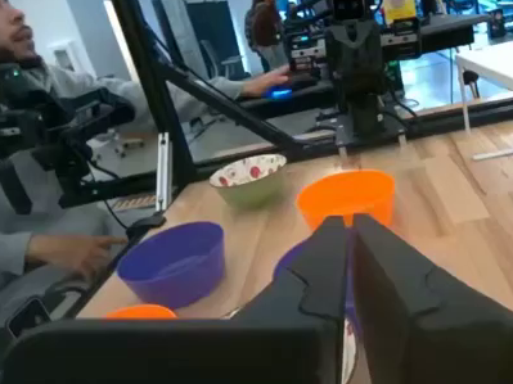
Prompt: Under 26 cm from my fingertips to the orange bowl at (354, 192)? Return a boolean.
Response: false

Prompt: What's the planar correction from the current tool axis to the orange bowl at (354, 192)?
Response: right 4.3 cm / down 16.4 cm

